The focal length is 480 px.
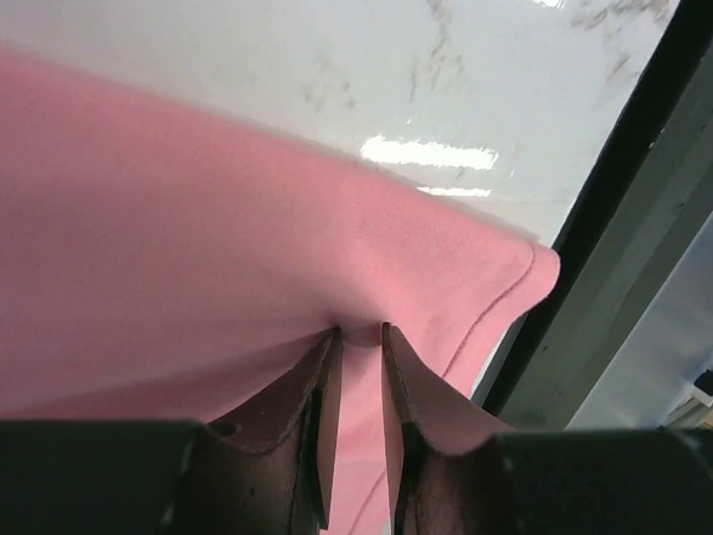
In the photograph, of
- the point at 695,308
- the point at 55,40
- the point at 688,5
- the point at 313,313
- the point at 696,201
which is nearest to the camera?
the point at 55,40

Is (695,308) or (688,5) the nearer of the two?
(688,5)

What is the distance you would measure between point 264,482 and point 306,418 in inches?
1.34

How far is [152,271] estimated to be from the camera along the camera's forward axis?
107 millimetres

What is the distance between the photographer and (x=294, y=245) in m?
0.121

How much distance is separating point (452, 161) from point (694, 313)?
37.7 centimetres

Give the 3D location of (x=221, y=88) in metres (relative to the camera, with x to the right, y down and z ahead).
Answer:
(-0.026, -0.035, 0.093)

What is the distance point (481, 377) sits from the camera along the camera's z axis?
9.36 inches

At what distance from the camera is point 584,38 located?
14.4cm

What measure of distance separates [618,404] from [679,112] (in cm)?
32.1

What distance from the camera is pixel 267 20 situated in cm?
9.1

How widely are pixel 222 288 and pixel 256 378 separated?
36 millimetres

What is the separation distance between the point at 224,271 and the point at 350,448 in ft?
0.349

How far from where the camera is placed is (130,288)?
10.7 centimetres

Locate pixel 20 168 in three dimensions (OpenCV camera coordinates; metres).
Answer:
(-0.059, -0.017, 0.083)

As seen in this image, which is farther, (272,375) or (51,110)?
(272,375)

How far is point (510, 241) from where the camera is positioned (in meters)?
0.172

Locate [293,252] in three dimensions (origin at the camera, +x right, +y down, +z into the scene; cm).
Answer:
(-1.6, -0.4, 12.3)

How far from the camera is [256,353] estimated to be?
0.136 metres

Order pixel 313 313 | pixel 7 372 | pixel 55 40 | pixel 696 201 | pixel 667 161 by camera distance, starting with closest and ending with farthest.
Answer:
pixel 55 40
pixel 7 372
pixel 313 313
pixel 667 161
pixel 696 201

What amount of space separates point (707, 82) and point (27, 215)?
244 millimetres

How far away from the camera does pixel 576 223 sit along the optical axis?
21.6 centimetres

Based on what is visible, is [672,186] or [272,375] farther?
[672,186]
